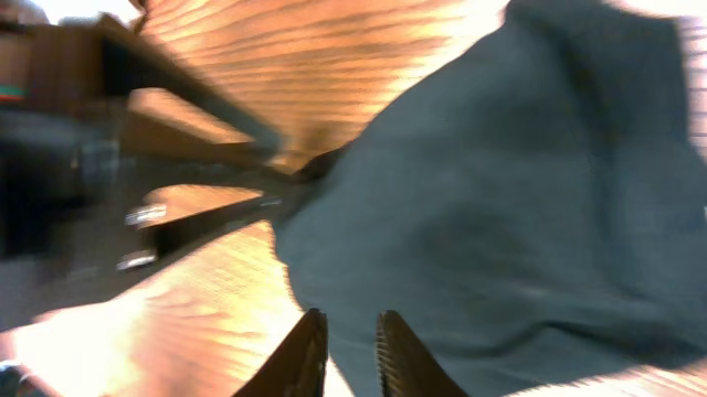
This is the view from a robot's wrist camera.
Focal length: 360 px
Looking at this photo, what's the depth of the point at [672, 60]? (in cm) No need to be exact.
16 cm
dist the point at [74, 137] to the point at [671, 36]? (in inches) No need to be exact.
9 in
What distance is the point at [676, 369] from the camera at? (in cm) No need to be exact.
18 cm
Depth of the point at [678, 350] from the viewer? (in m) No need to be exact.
0.17 m
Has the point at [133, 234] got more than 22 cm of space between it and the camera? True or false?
false
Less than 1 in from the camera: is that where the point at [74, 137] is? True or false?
false
